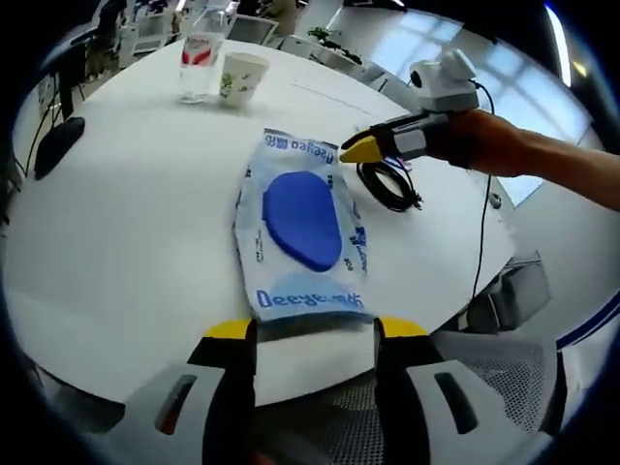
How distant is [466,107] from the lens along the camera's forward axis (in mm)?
144

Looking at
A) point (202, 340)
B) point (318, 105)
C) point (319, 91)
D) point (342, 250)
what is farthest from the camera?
point (319, 91)

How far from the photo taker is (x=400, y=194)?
0.321 m

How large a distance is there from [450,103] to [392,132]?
0.078 meters

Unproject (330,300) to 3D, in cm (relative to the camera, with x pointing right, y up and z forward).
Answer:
(1.0, -5.0, 14.1)

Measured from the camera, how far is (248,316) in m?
0.126

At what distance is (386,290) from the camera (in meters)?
0.195

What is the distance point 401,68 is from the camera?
255.0 centimetres

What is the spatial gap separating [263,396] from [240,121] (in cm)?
30.0

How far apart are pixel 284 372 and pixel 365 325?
0.082 metres

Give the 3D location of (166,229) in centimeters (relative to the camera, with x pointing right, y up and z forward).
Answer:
(-11.5, 0.1, 12.7)

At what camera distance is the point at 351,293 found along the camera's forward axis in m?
0.162

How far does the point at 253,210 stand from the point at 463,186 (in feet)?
2.952

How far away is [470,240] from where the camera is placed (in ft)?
1.325

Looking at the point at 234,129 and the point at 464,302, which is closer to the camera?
the point at 234,129

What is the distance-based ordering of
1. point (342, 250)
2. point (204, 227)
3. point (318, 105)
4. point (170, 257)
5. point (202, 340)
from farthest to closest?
point (318, 105)
point (342, 250)
point (204, 227)
point (170, 257)
point (202, 340)

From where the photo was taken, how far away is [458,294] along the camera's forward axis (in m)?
0.259

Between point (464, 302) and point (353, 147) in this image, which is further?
point (464, 302)

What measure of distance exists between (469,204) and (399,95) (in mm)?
1382

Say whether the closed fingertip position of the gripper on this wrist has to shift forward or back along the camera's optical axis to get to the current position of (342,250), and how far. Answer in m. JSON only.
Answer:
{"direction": "forward", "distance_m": 0.062}

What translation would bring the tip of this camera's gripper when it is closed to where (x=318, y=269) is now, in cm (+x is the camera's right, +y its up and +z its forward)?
(0.4, 1.9, 3.7)

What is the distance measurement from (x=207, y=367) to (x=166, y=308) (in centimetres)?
7.1

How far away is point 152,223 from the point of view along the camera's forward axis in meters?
0.122

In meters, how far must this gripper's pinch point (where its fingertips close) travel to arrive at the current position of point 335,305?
0.022

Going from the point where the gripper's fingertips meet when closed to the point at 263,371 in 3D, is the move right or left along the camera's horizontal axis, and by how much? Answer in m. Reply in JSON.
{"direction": "left", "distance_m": 0.033}

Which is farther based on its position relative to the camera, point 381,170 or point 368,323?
point 381,170

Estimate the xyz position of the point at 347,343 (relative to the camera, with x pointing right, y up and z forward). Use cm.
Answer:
(2.5, -9.1, 14.7)
